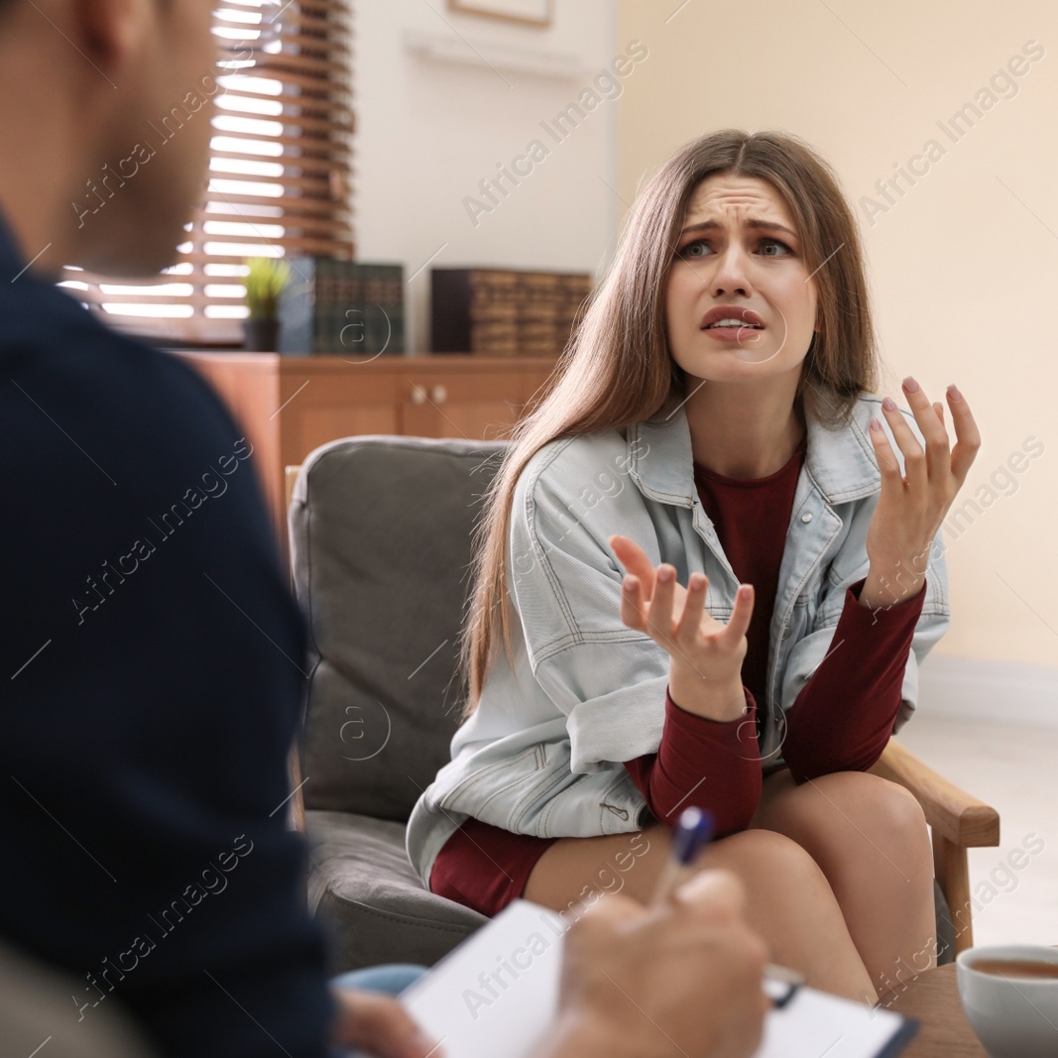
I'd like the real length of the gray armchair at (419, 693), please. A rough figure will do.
It's about 0.8 metres long.
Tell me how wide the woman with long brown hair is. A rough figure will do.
Around 0.4 metres, I'd say.
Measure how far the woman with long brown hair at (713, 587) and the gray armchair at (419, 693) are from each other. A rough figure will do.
Just about 0.4 metres.
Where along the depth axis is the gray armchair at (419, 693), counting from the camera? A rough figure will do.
Roughly 2.4 metres.
